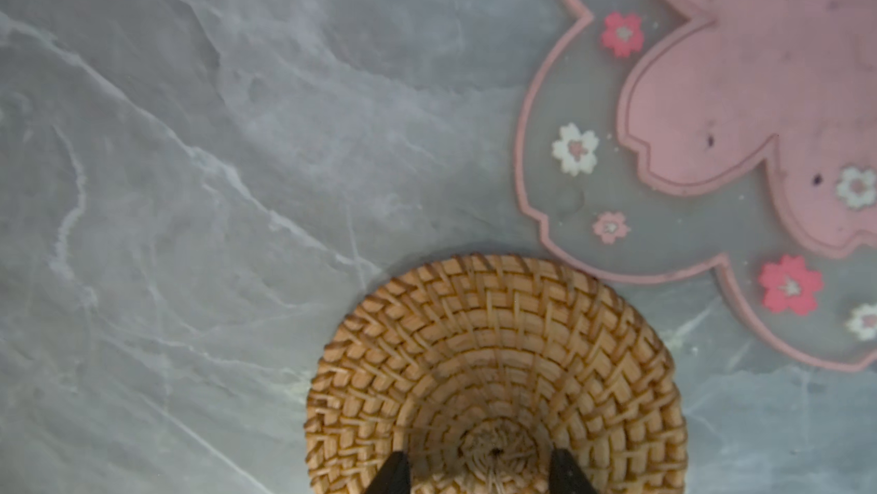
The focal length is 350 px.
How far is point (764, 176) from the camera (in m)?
0.088
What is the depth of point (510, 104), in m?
0.091
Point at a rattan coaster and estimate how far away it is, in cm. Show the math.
Location: (494, 360)
Opposite edges: (305, 422), (683, 421)
Span in the image = sqrt((683 - 305)^2 + (422 - 421)^2) = 378 px
Real span ≈ 10.3 cm
Distance from the camera = focal length * real span / span in the image = 350 * 10.3 / 378 = 9.5 cm
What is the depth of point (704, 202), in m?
0.090
